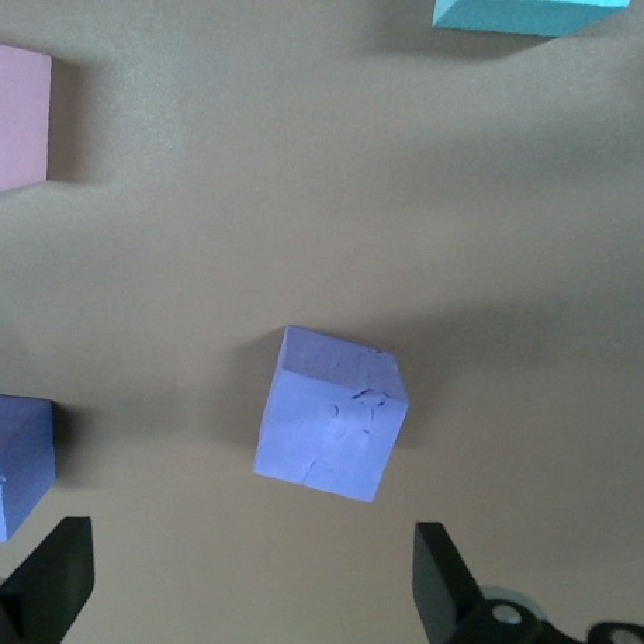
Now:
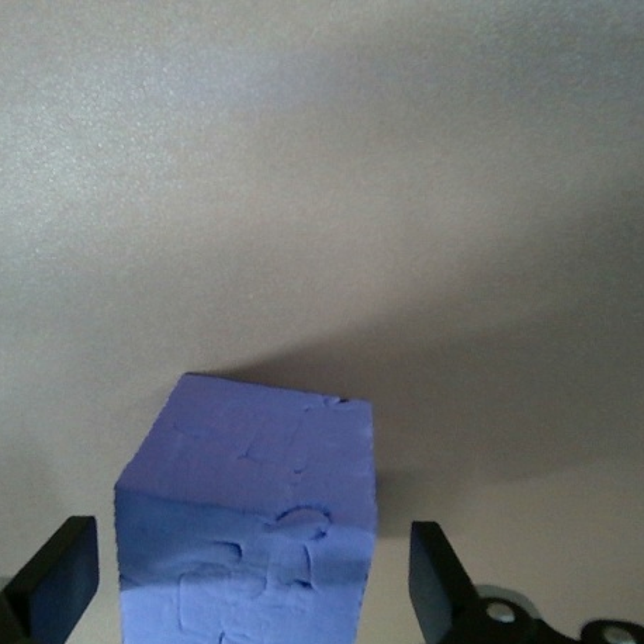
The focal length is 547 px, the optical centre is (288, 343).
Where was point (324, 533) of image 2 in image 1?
[383, 403]
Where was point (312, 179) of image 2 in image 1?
[391, 228]
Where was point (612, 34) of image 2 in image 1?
[550, 192]
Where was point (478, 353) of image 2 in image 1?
[456, 339]
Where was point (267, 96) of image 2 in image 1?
[379, 181]
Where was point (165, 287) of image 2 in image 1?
[292, 270]
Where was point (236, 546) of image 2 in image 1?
[336, 407]
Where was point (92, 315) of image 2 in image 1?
[242, 278]
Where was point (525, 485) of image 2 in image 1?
[466, 422]
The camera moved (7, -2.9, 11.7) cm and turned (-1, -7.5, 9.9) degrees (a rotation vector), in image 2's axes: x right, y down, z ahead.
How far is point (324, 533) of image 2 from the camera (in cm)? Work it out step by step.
Match in image 1: (383, 403)
Lens distortion: small
Without the rotation = (383, 403) rotated by (1, 7.5, -9.9) degrees = (467, 371)
Disparity in y = 371 - 533 = -162 px
Pixels from centre = 371 - 343 = 28 px
Depth = (focal length * move down - pixels from centre * move ahead) / disparity = (547 * (-2.9) - 28 * 11.7) / (-162) = (-1586.3 - 327.6) / (-162) = -1913.9 / (-162) = 11.8 cm
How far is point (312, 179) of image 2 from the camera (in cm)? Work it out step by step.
Match in image 1: (391, 228)
Lens distortion: small
Without the rotation = (391, 228) rotated by (1, 7.5, -9.9) degrees = (444, 191)
Disparity in x = 444 - 312 = 132 px
Pixels from centre = 444 - 288 = 156 px
Depth = (focal length * move right - pixels from centre * move ahead) / disparity = (547 * 7 - 156 * 11.7) / 132 = (3829 - 1825.2) / 132 = 2003.8 / 132 = 15.2 cm
